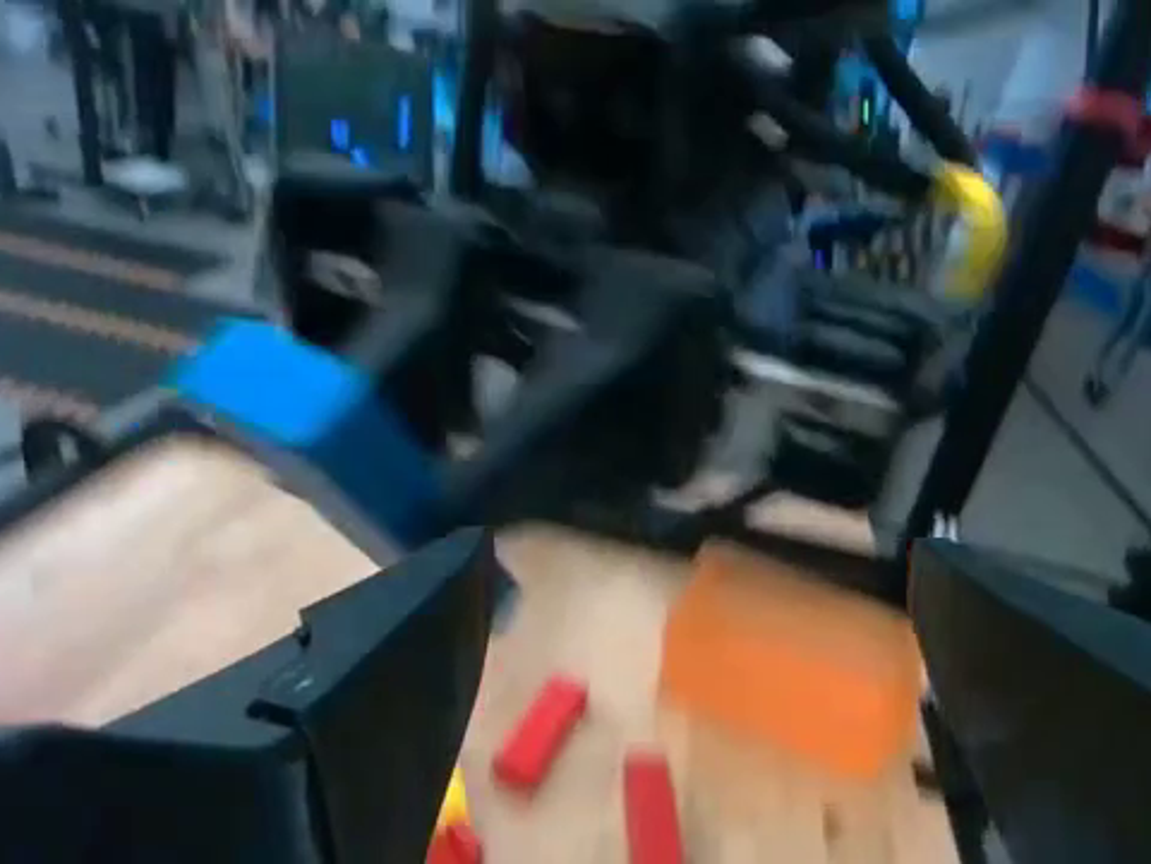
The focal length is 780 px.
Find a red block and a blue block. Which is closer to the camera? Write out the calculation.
Red block: at (528, 752), depth: about 49.4 cm
Blue block: at (284, 394), depth: about 10.9 cm
Compare the depths: 10.9 < 49.4
Answer: blue block
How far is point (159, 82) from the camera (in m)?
3.930
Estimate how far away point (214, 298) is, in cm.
316.0
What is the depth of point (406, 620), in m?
0.078
